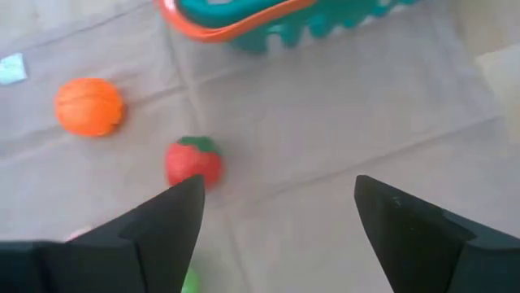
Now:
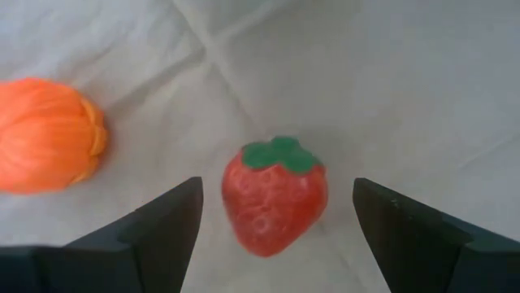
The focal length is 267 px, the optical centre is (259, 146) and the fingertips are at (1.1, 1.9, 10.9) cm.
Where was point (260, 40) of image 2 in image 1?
[215, 88]
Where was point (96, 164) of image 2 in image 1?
[112, 129]
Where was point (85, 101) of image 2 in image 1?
[119, 95]
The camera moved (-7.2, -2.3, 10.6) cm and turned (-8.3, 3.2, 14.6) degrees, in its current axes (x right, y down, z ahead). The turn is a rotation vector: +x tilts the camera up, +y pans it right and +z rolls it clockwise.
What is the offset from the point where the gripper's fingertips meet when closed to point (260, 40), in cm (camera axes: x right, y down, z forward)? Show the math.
In image 1: (215, 88)
Lens distortion: small
Corrected for the turn = (215, 88) rotated by (8.3, -3.2, -14.6) degrees = (179, 61)
Shift in x = 179 − 260 = -81 px
Pixels from centre = 179 − 259 = -80 px
Depth = (focal length × move right − pixels from centre × move ahead) / shift = (267 × (-7.2) − (-80) × 10.6) / (-81) = (-1922.4 − (-848)) / (-81) = -1074.4 / (-81) = 13.3 cm
Right of the camera = (x − centre x) × depth / focal length = (260 − 259) × 13.3 / 267 = 0.0 cm
Down from the camera = (y − centre y) × depth / focal length = (40 − 146) × 13.3 / 267 = -5.3 cm
Offset = (right, down, depth) − fingertips = (0.0, -5.3, 13.3) − (1.1, 1.9, 10.9) = (-1.1, -7.2, 2.4) cm
Between the fingers? no
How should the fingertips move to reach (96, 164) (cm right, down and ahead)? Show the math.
In image 1: (112, 129)
Lens distortion: small
Corrected for the turn = (112, 129) rotated by (8.3, -3.2, -14.6) degrees = (86, 130)
Shift in y = 130 − 164 = -34 px
Pixels from centre = 130 − 146 = -16 px
Depth = (focal length × move down − pixels from centre × move ahead) / shift = (267 × (-2.3) − (-16) × 10.6) / (-34) = (-614.1 − (-169.6)) / (-34) = -444.5 / (-34) = 13.1 cm
Right of the camera = (x − centre x) × depth / focal length = (96 − 259) × 13.1 / 267 = -8.0 cm
Down from the camera = (y − centre y) × depth / focal length = (164 − 146) × 13.1 / 267 = 0.9 cm
Offset = (right, down, depth) − fingertips = (-8.0, 0.9, 13.1) − (1.1, 1.9, 10.9) = (-9.1, -1.0, 2.2) cm
Between the fingers? no
